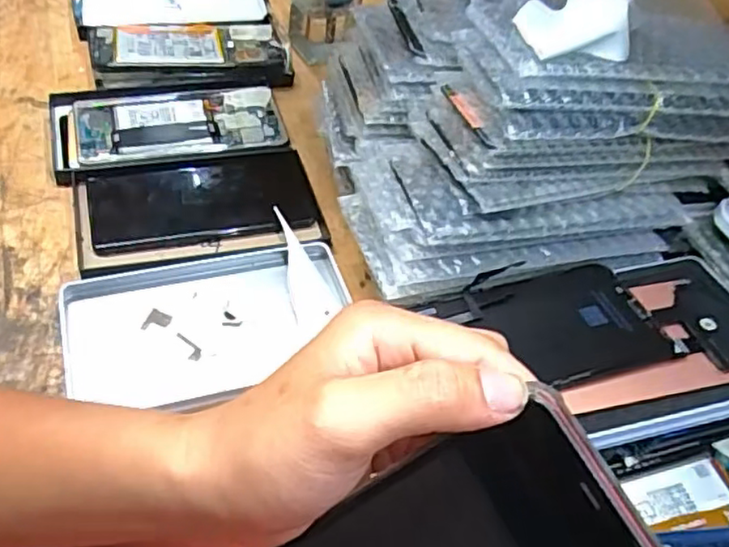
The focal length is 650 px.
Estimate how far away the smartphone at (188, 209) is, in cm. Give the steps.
Edges: (88, 218), (311, 188)
True size across the view ~ 16.9 cm
Size in the image = sqrt((311 - 88)**2 + (218 - 188)**2) = 225 px
Distance from the camera = focal length * true size / size in the image = 650 * 16.9 / 225 = 48.8 cm
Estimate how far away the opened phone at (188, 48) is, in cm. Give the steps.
Edges: (89, 49), (288, 47)
True size across the view ~ 18.2 cm
Size in the image = sqrt((288 - 89)**2 + (49 - 47)**2) = 199 px
Distance from the camera = focal length * true size / size in the image = 650 * 18.2 / 199 = 59.4 cm
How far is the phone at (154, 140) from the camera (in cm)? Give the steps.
Edges: (51, 143), (276, 104)
True size across the view ~ 18.7 cm
Size in the image = sqrt((276 - 51)**2 + (143 - 104)**2) = 228 px
Distance from the camera = focal length * true size / size in the image = 650 * 18.7 / 228 = 53.3 cm
